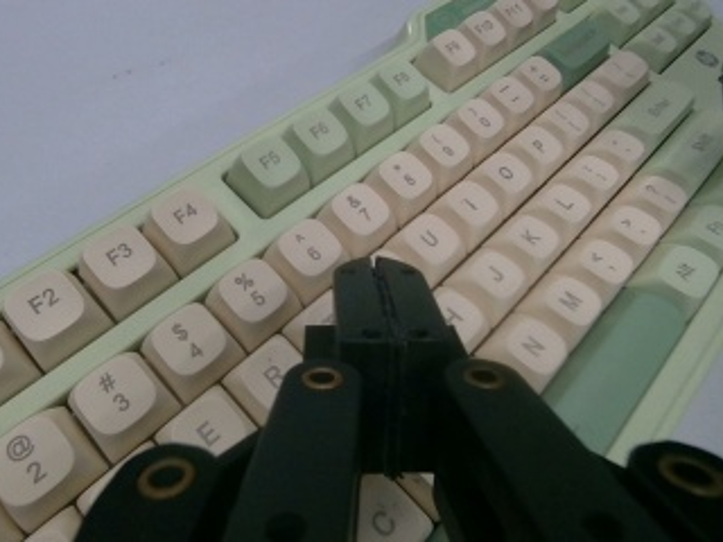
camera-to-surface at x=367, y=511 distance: 100 mm
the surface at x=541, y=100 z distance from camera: 177 mm
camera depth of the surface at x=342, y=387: 68 mm
